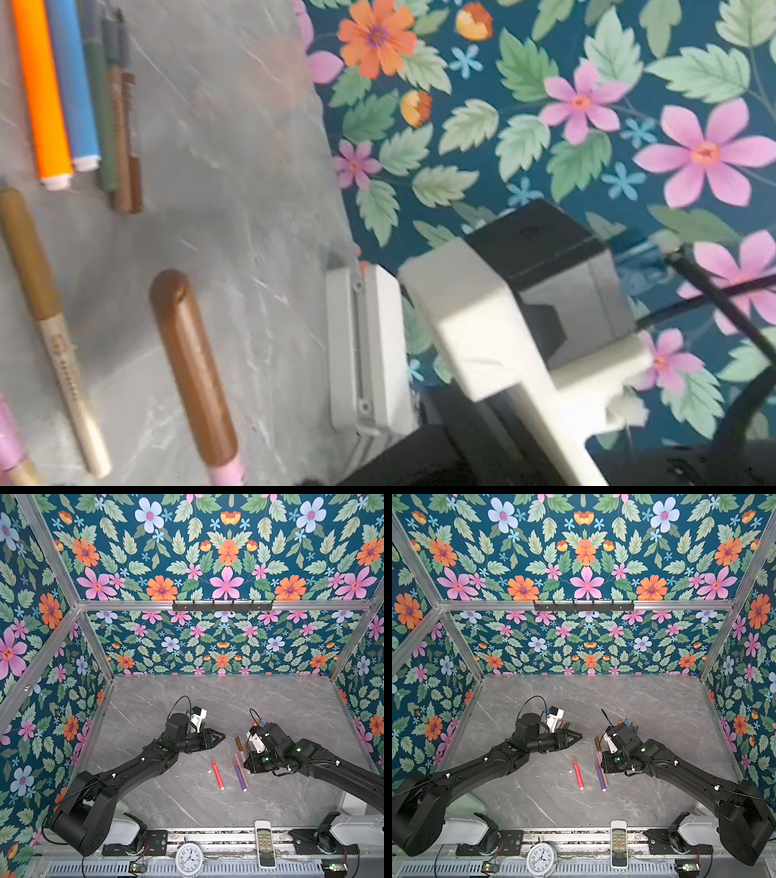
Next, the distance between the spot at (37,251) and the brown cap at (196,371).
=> About 12.7 centimeters.
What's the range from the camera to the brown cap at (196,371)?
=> About 15.9 centimeters.
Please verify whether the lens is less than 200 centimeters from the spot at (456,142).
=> Yes.
